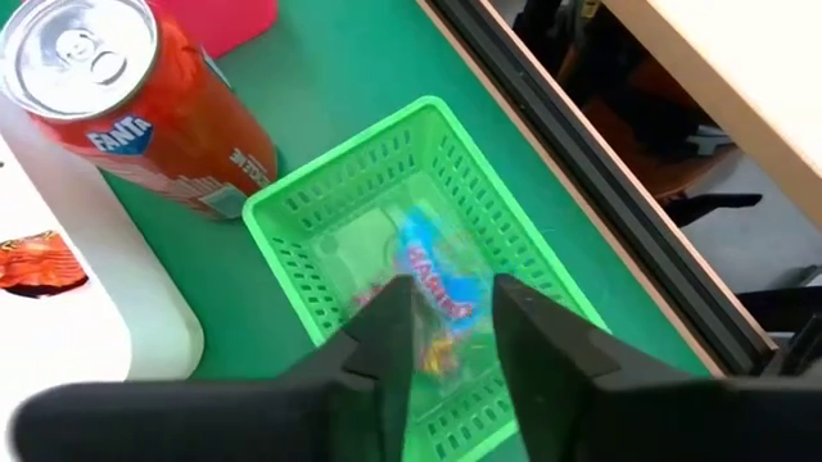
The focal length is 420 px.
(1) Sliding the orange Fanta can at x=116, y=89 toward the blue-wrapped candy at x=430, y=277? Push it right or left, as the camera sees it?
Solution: right
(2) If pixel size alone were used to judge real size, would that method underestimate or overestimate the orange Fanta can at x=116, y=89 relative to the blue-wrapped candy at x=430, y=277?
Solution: overestimate
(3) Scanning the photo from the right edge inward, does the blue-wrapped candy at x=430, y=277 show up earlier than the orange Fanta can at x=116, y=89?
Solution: yes
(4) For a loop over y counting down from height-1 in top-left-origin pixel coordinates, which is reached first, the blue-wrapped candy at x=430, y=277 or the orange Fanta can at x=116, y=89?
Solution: the blue-wrapped candy
